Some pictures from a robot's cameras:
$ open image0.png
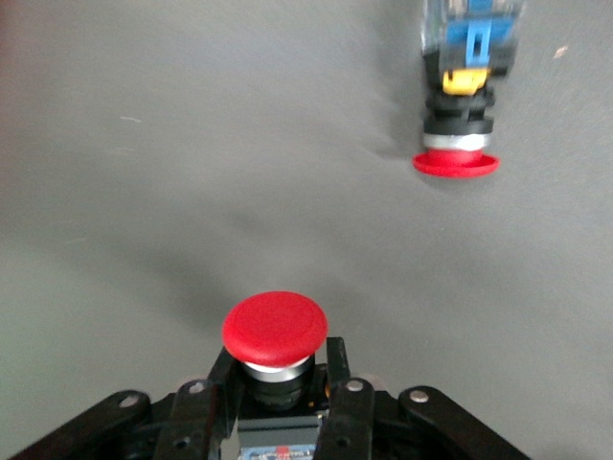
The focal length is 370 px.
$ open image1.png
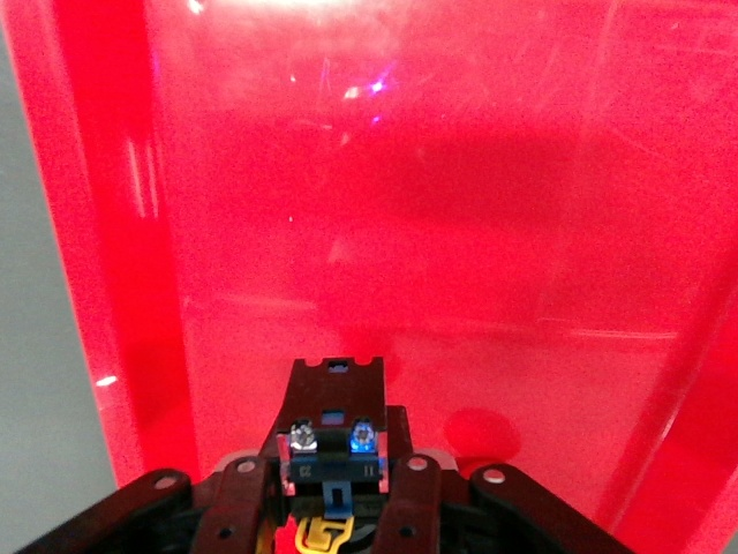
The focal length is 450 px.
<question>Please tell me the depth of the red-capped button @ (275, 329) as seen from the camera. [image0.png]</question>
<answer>about 128 millimeters</answer>
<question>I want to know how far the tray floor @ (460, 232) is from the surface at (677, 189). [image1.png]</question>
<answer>about 74 millimeters</answer>
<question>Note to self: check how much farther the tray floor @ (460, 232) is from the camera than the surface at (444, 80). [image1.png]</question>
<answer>about 22 millimeters</answer>
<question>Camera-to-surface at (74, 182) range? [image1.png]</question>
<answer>about 136 millimeters</answer>
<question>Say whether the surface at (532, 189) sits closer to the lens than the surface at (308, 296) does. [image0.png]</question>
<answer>yes</answer>
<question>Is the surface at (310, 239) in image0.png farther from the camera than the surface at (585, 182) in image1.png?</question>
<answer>yes</answer>
